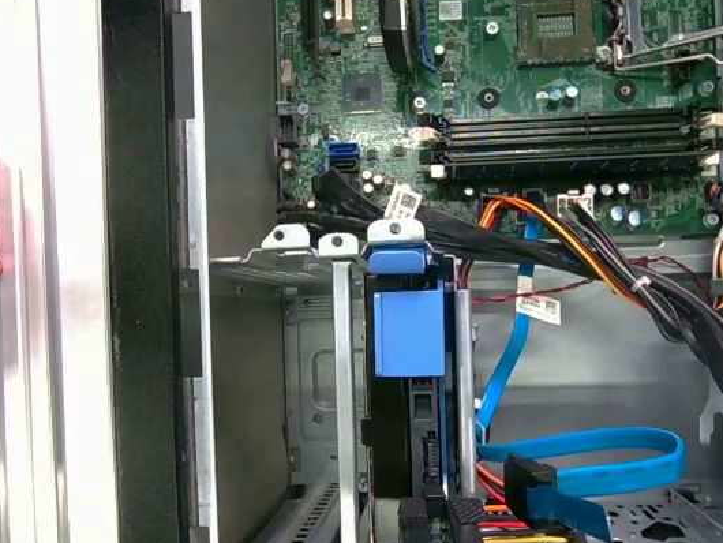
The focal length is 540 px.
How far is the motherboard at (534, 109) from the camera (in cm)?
29.4
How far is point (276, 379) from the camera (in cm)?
30.2
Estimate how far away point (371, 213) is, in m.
0.246
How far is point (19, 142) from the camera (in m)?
0.344
